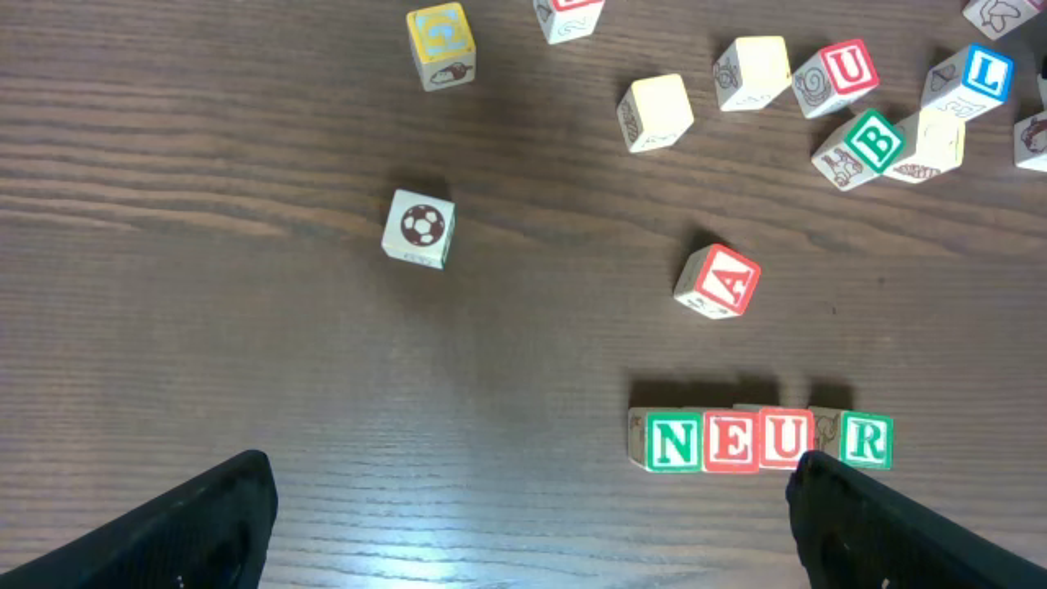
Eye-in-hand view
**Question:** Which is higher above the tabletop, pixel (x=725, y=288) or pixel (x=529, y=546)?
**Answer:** pixel (x=725, y=288)

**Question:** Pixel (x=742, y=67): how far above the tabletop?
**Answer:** 3.0 centimeters

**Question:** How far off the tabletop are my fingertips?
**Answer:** 19.4 centimeters

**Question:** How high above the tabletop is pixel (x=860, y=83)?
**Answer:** 3.1 centimeters

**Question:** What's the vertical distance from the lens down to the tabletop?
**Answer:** 29.2 centimeters

